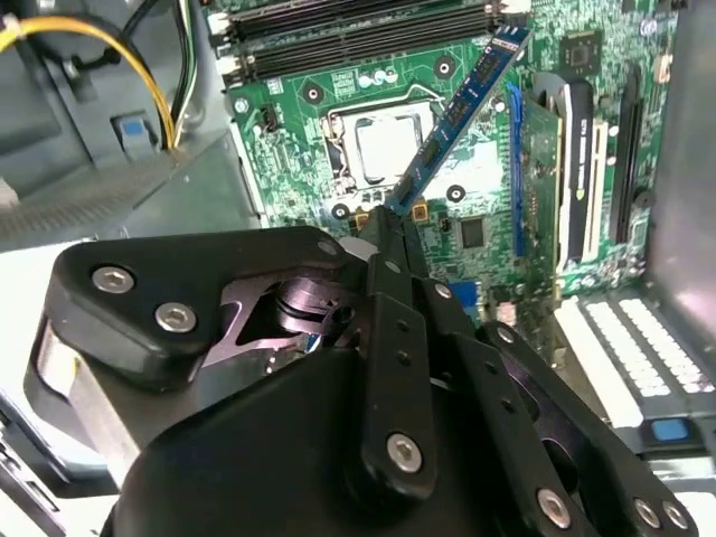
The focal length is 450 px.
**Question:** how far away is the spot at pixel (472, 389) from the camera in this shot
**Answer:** It's roughly 88 mm from the lens.

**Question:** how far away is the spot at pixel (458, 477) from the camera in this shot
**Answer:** It's roughly 74 mm from the lens.

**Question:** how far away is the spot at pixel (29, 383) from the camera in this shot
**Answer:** It's roughly 84 mm from the lens.

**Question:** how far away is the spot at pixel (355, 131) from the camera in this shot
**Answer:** It's roughly 259 mm from the lens.

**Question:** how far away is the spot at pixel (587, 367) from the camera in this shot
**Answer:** It's roughly 254 mm from the lens.

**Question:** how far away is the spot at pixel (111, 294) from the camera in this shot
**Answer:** It's roughly 71 mm from the lens.

